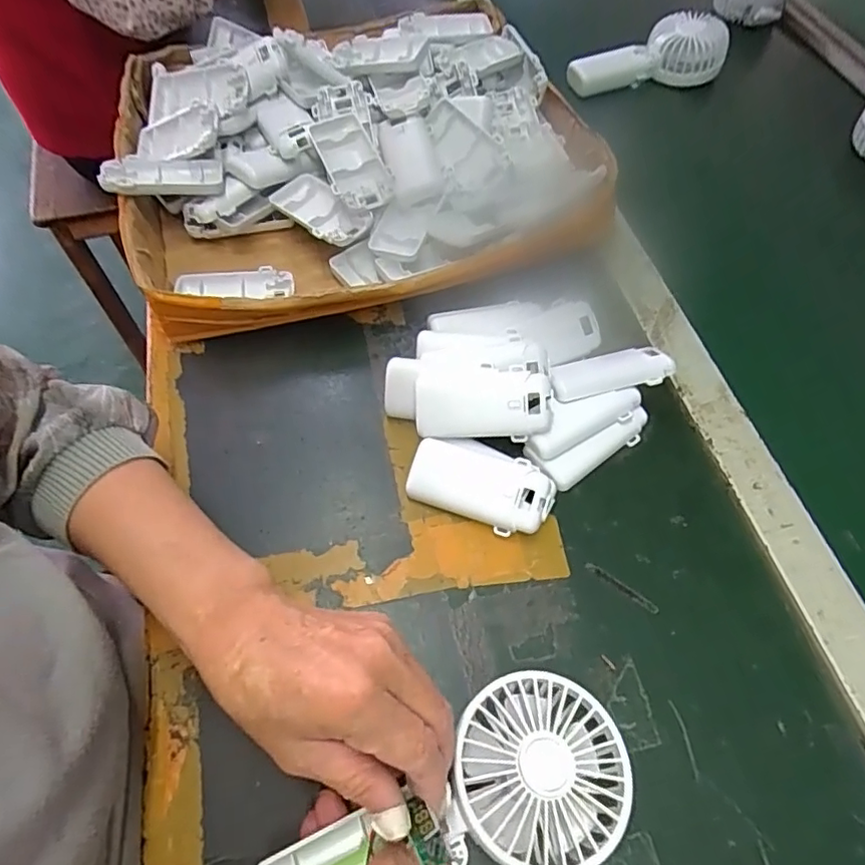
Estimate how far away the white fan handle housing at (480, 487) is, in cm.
39.2
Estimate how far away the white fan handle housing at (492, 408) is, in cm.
40.2
